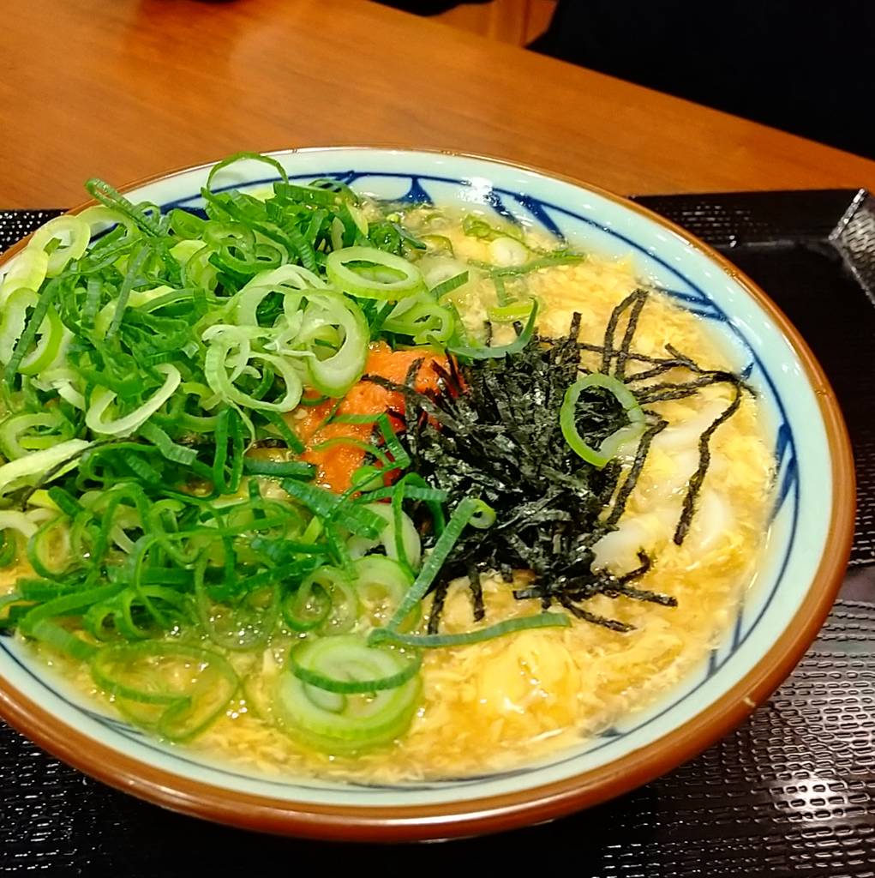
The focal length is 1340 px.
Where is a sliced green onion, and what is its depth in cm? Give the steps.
Pixel: (470, 635)
Endpoints: (369, 643), (570, 620)
Size in the image = √((570 - 369)² + (643 - 620)²) = 202 px
Real size ≈ 3.9 cm
Depth = focal length × real size / size in the image = 1340 × 3.9 / 202 = 25.9 cm
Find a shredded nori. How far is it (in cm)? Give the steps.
Pixel: (541, 466)
Endpoints: (430, 632), (646, 292)
Size in the image = √((646 - 430)² + (632 - 292)²) = 403 px
Real size ≈ 8.7 cm
Depth = focal length × real size / size in the image = 1340 × 8.7 / 403 = 28.9 cm
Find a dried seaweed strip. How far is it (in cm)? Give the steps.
Pixel: (702, 467)
Endpoints: (676, 544), (739, 382)
Size in the image = √((739 - 676)² + (544 - 382)²) = 174 px
Real size ≈ 3.8 cm
Depth = focal length × real size / size in the image = 1340 × 3.8 / 174 = 29.3 cm
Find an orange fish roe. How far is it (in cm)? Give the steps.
Pixel: (357, 403)
Endpoints: (312, 463), (421, 349)
Size in the image = √((421 - 312)² + (463 - 349)²) = 158 px
Real size ≈ 3.5 cm
Depth = focal length × real size / size in the image = 1340 × 3.5 / 158 = 29.7 cm
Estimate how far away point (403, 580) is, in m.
0.264
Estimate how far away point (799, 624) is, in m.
0.256
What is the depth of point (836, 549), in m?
0.268
